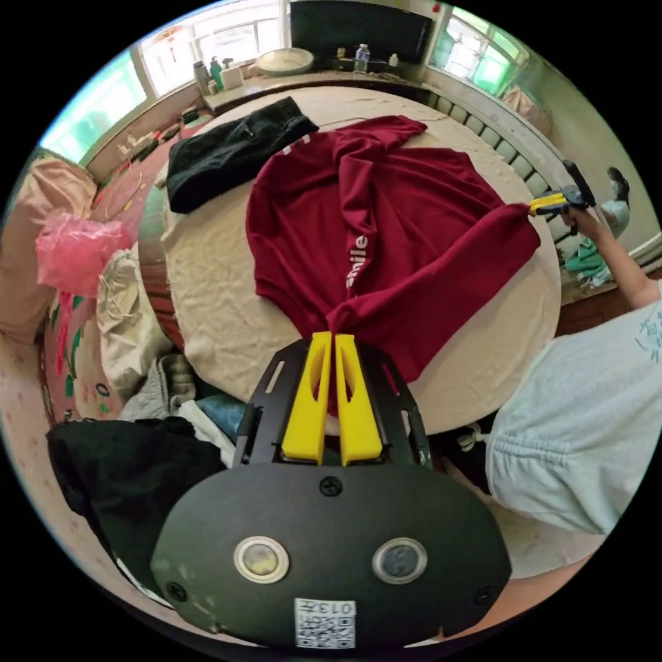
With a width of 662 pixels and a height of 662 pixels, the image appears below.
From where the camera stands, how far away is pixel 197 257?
0.299 meters

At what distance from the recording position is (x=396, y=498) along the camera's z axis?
0.137ft

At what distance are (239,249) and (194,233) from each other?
13.3cm

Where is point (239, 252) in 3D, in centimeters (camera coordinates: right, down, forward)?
(-16.6, -14.9, 30.0)

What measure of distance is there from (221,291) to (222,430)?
0.233 metres

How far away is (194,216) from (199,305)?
0.717 ft

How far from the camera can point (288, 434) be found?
0.066m

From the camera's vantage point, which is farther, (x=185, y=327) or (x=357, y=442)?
(x=185, y=327)

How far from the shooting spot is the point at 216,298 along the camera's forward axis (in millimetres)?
287

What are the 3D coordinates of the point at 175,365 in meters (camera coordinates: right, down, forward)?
(-0.319, 0.057, 0.311)

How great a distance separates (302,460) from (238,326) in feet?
0.876

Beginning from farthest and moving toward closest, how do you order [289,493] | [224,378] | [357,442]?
[224,378] → [357,442] → [289,493]

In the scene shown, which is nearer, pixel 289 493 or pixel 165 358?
pixel 289 493

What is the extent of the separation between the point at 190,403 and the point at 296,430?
36.1 centimetres

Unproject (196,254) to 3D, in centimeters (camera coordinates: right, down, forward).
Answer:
(-26.5, -15.8, 30.0)

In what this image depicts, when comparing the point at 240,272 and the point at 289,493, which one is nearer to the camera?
the point at 289,493

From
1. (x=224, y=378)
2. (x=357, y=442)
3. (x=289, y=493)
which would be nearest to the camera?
(x=289, y=493)

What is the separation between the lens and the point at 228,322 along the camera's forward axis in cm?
28.2

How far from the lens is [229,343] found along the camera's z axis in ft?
0.908

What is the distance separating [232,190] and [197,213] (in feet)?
0.295

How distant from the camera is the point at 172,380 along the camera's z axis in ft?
0.993

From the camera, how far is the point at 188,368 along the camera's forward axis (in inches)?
12.76

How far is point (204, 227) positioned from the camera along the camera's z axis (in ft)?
1.009
